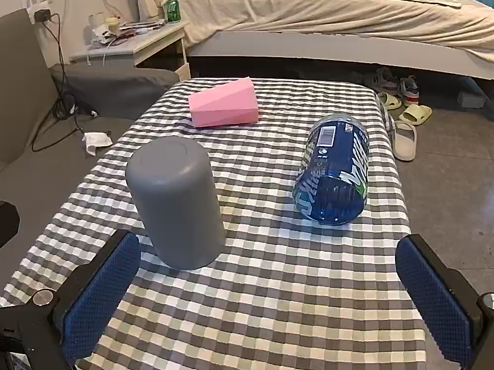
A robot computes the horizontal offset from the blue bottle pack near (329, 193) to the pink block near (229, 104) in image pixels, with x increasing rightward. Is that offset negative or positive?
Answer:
Negative.
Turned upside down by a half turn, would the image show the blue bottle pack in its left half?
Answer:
Yes.
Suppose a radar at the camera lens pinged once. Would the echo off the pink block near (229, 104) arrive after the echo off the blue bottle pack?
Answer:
Yes.
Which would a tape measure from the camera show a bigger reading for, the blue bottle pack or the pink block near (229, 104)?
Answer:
The pink block.
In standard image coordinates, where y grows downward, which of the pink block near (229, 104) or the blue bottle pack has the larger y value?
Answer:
The blue bottle pack.
